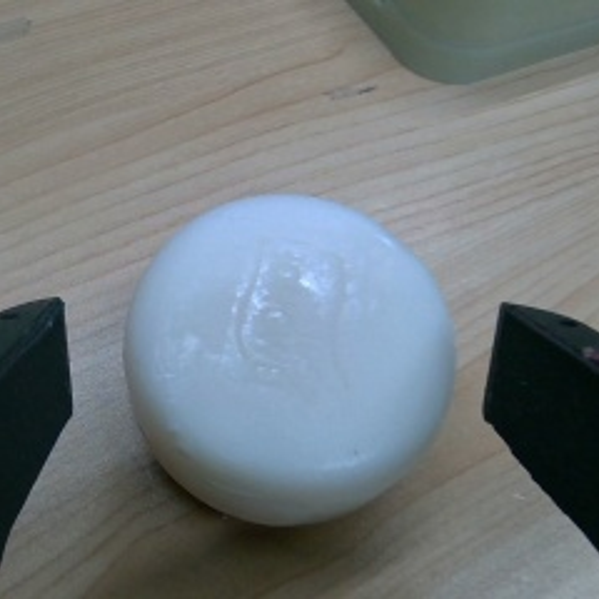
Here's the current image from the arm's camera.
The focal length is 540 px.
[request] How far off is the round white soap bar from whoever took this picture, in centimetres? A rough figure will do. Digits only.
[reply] 10
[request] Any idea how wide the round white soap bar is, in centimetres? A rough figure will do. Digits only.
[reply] 6
